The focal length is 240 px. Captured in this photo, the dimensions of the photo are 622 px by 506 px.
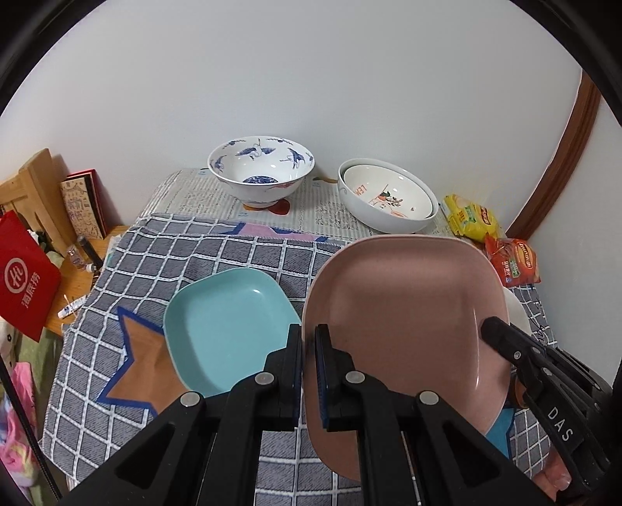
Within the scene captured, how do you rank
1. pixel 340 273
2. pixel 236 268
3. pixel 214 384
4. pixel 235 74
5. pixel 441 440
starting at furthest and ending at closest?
pixel 235 74, pixel 236 268, pixel 214 384, pixel 340 273, pixel 441 440

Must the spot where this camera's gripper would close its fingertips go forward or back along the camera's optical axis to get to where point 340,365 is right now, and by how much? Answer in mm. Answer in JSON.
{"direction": "back", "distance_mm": 44}

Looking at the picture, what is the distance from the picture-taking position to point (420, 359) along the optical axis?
5.42 inches

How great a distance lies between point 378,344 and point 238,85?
1.562 ft

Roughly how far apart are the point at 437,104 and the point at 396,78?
0.345 feet

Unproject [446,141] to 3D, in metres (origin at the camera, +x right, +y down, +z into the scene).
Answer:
(0.306, -0.286, 0.406)

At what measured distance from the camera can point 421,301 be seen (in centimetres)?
14.5

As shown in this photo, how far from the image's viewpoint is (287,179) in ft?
1.420

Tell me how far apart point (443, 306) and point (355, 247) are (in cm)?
7.9

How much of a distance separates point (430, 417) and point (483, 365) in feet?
0.386

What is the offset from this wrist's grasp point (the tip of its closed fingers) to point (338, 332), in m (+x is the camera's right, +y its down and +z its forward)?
(0.018, 0.001, 0.005)

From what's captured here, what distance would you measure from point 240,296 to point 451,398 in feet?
0.804

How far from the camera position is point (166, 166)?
1.494ft

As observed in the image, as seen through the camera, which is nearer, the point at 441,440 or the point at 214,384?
the point at 441,440

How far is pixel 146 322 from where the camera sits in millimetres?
231

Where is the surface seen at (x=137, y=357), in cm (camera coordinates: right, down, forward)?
(-19.3, 9.9, 20.8)

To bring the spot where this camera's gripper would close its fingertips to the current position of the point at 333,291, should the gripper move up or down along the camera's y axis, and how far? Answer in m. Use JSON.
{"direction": "up", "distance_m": 0.023}

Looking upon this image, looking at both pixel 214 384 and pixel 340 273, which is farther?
pixel 214 384

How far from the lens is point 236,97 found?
357 mm

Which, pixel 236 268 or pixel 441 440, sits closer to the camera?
pixel 441 440

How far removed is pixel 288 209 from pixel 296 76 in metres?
0.261

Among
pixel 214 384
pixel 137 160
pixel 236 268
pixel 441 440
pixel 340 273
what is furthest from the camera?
pixel 137 160

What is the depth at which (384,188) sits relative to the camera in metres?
0.469

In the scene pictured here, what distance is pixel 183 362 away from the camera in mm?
214

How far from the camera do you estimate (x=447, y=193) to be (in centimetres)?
51.1

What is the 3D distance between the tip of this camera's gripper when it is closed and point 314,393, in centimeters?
3.5

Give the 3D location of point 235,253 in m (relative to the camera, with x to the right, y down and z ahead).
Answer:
(-0.097, -0.023, 0.315)
